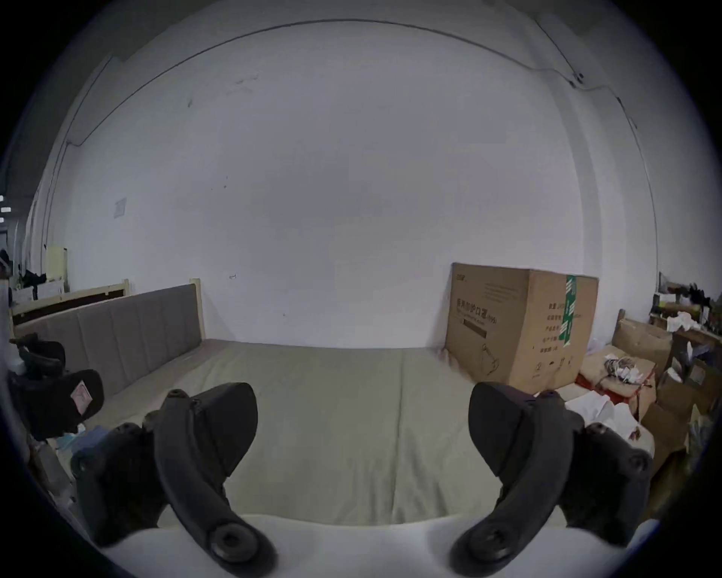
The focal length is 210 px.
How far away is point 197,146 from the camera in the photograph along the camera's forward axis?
37.04 inches

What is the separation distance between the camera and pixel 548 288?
0.543 metres

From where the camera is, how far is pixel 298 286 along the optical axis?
3.655ft

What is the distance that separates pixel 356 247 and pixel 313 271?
0.855 feet

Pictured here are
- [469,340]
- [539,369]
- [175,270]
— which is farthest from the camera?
[175,270]

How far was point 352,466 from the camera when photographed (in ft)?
1.316

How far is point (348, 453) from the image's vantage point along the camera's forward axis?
17.52 inches

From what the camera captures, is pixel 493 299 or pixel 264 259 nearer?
pixel 493 299

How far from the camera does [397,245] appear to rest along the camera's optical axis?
3.640ft

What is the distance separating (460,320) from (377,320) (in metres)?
0.442

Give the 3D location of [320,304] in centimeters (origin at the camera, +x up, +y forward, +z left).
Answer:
(-7.9, 113.2, 21.9)

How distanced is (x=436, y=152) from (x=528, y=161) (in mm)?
769

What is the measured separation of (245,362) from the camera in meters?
0.883

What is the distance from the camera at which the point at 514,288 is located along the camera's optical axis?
0.619m

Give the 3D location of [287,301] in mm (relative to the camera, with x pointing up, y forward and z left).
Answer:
(-64, 1122, 398)

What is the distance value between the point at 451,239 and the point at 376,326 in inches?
25.43

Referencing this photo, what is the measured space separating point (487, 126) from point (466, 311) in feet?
4.103

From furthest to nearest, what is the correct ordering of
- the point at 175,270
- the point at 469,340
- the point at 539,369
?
the point at 175,270 > the point at 469,340 > the point at 539,369

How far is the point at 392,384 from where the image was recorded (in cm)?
79.7

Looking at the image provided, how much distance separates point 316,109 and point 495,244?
4.457 ft

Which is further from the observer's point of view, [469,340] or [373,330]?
[373,330]

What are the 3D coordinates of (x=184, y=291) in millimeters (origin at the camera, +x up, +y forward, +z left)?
(-11, 930, 989)

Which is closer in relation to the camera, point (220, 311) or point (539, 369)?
point (539, 369)
